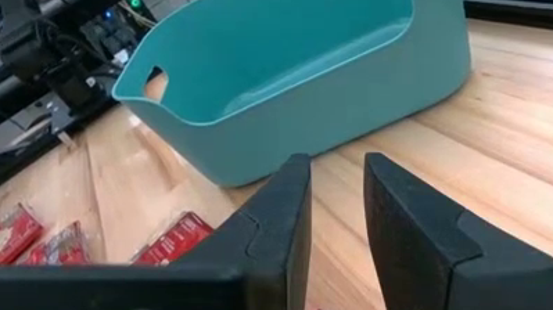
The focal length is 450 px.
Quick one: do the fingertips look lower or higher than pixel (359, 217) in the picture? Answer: Higher.
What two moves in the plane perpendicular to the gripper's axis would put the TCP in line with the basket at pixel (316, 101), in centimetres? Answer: 0.2 cm to the right, 6.8 cm down.
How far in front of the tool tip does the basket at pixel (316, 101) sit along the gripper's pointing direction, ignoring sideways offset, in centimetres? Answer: Approx. 21.1 cm.
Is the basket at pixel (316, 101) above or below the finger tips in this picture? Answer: Above.
